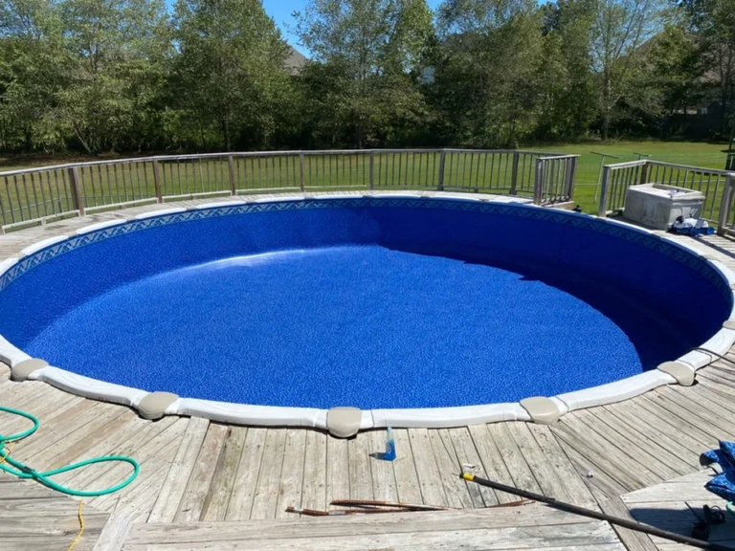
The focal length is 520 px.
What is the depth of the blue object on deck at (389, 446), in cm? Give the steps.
Edges: (390, 427), (390, 461)
Real size ≈ 18.7 cm
Size in pixels = 461 − 427 = 34 px
Distance from the camera = focal length × real size / size in pixels = 520 × 18.7 / 34 = 286.0 cm
